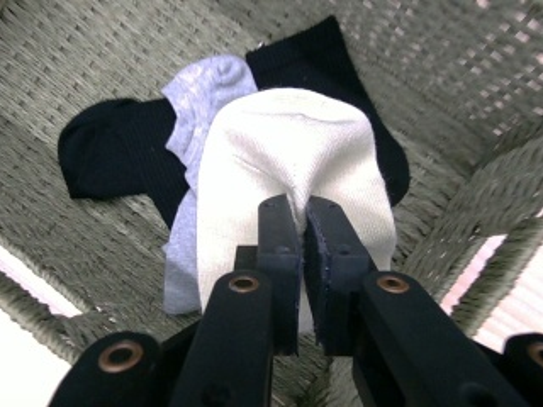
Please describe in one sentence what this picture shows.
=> A black two-jawed gripper grasps a white sock above grey and black socks lying in a woven basket.
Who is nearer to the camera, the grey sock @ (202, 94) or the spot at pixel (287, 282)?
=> the spot at pixel (287, 282)
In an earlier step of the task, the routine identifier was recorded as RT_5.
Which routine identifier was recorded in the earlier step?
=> RT_5
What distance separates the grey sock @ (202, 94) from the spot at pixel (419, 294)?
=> ~8.9 inches
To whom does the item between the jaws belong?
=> The photo does not reveal its owner.
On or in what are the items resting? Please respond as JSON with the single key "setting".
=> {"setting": "a greyish woven basket"}
